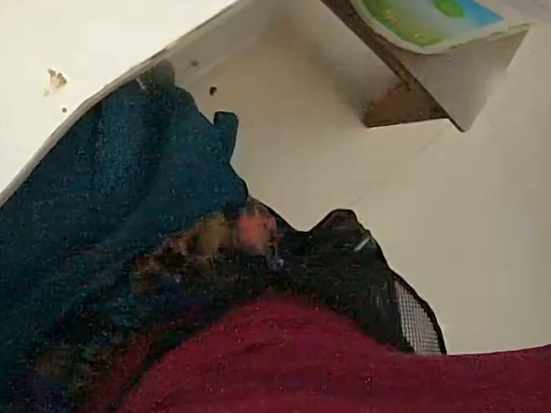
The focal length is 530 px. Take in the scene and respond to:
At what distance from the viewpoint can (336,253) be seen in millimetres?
485

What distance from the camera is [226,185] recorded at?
485mm

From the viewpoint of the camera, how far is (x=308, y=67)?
3.109 ft

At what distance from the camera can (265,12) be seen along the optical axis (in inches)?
34.18

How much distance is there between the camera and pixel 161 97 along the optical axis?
0.467m

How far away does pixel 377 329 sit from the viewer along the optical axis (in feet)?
1.503

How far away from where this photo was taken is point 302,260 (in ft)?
1.554

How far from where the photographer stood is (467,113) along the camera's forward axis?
68.8cm
